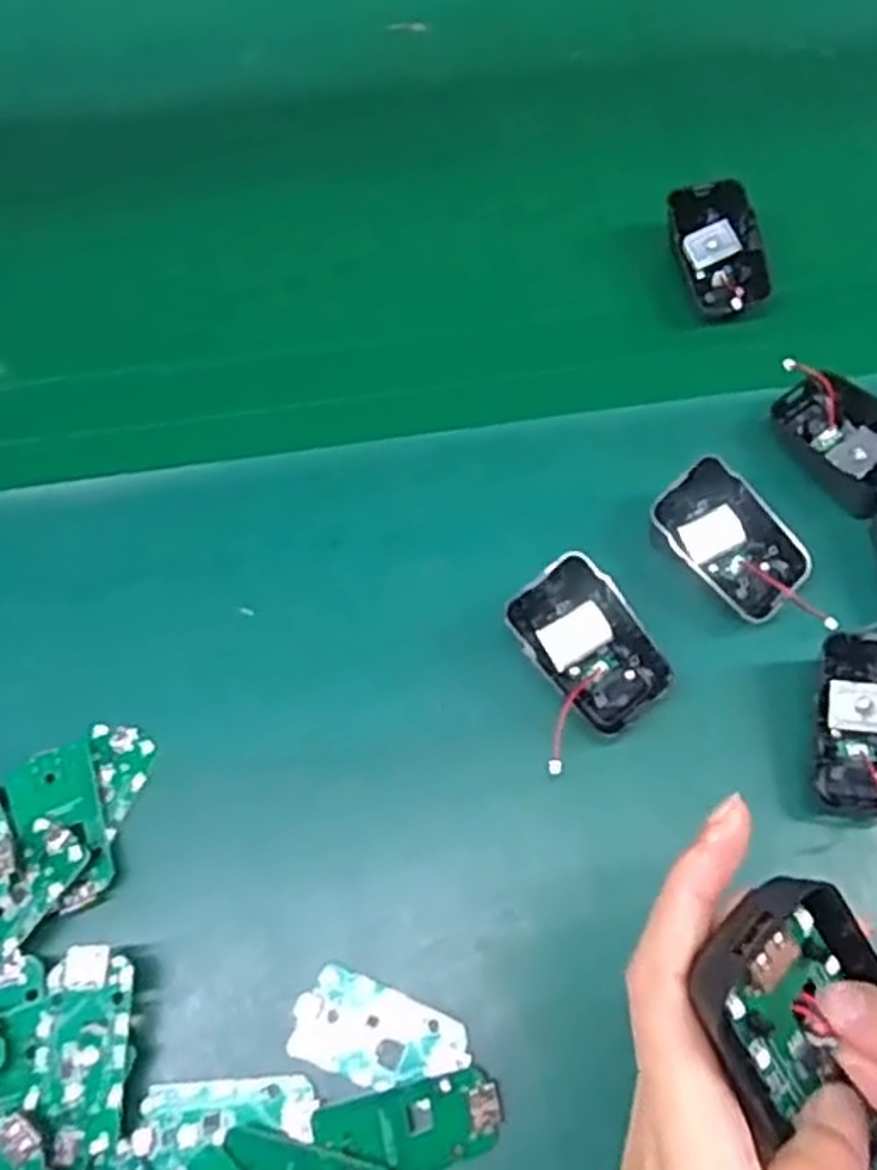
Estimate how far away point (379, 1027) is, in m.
0.34
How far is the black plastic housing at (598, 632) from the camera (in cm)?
39.6
